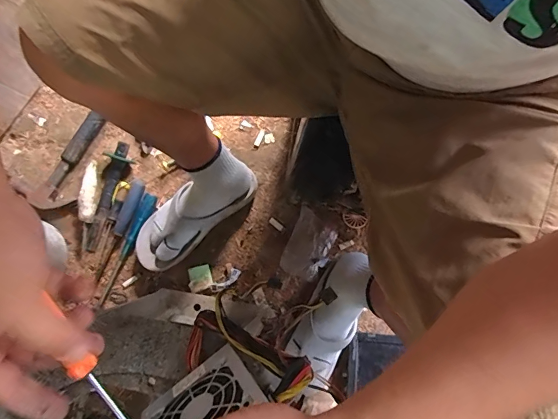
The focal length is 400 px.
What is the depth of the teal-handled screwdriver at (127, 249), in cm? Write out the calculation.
Edges: (157, 197), (98, 305)
True size parallel to the image plane ≈ 24.6 cm
Apparent size = √((157 − 98)² + (305 − 197)²) = 123 px
Distance = focal length × true size / apparent size = 400 × 24.6 / 123 = 80.0 cm
